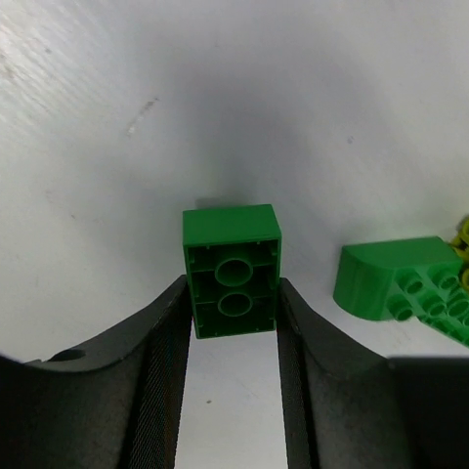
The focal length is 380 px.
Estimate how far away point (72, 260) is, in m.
0.143
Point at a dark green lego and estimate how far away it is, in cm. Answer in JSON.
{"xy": [233, 243], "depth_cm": 11.8}
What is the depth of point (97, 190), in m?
0.129
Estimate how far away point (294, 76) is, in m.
0.120
